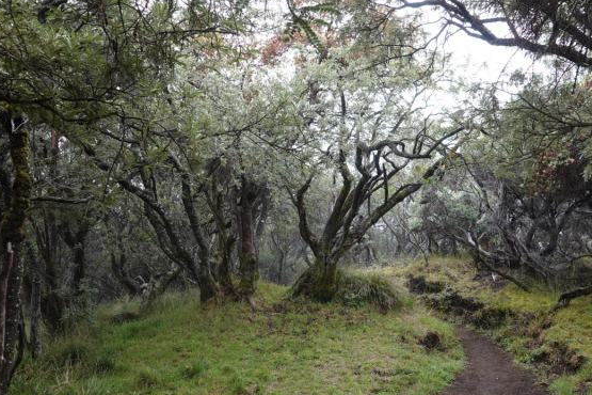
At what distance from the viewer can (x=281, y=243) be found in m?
24.4

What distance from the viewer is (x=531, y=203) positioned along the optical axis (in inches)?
486

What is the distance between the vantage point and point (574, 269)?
11173 mm

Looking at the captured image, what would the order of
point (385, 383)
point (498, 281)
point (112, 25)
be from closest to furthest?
point (112, 25) < point (385, 383) < point (498, 281)

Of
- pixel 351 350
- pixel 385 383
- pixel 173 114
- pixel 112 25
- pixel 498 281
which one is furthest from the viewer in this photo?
pixel 498 281

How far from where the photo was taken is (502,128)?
6656 mm

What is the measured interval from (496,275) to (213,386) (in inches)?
377

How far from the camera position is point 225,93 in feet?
31.5

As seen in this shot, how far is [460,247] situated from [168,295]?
1157 centimetres

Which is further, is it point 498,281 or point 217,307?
point 498,281

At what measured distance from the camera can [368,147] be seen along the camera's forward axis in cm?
1005

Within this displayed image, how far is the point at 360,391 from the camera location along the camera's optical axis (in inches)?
270

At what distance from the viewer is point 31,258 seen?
7353 millimetres

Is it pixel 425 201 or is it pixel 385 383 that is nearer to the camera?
pixel 385 383

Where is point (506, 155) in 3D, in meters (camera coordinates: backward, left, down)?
(-7.96, -4.12, -0.83)

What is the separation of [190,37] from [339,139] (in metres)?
6.64

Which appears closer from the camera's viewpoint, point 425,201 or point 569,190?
point 569,190

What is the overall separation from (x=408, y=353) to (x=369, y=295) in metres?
3.17

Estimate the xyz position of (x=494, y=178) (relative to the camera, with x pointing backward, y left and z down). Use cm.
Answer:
(-1302, -633, -60)

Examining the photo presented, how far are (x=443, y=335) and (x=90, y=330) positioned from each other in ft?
25.9

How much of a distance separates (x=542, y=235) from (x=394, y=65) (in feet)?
28.1

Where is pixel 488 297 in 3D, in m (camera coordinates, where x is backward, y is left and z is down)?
(-12.02, -5.58, 2.87)

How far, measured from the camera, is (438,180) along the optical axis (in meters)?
12.9
